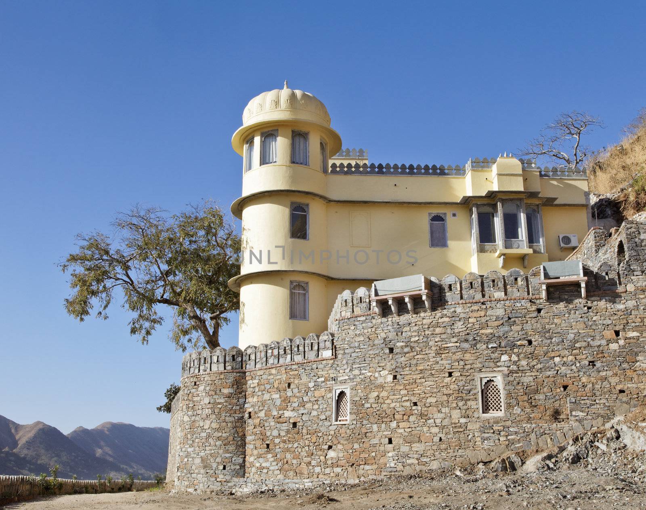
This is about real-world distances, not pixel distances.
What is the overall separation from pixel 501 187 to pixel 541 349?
8581 millimetres

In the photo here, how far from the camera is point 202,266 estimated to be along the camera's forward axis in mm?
25000

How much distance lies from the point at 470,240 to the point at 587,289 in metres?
7.56

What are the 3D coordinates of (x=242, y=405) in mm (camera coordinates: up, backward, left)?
(-4009, -18984, 2137)

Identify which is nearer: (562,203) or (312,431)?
(312,431)

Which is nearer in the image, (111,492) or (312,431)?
(312,431)

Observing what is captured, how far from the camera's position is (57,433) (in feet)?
242

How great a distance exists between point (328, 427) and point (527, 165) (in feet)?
39.4

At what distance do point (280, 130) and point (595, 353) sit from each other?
481 inches

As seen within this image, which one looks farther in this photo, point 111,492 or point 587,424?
point 111,492

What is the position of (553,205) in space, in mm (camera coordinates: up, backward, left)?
(1647, -23719, -7672)

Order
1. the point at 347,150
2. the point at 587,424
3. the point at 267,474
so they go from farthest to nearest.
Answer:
the point at 347,150 → the point at 267,474 → the point at 587,424

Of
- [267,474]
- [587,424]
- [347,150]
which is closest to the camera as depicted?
[587,424]

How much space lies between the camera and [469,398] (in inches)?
629

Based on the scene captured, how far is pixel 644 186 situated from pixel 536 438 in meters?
13.2

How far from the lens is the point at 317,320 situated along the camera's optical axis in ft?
71.5

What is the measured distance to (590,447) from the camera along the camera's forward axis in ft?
47.7

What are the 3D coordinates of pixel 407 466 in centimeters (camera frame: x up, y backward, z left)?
(-474, -1595, -189)

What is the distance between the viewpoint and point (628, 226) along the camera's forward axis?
645 inches

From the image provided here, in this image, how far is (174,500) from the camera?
18.3 meters

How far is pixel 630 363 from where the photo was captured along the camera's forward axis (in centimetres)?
1534

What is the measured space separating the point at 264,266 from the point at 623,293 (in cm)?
1041

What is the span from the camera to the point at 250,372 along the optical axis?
19219 mm
